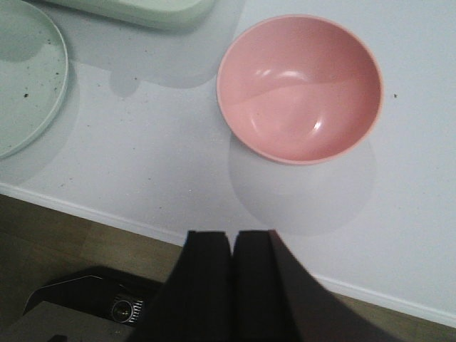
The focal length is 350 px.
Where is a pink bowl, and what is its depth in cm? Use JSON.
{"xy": [300, 82], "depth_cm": 34.5}
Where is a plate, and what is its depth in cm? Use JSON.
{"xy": [33, 55], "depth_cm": 36.2}
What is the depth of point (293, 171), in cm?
33.0
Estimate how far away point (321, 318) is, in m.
0.069
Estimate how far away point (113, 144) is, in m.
0.339
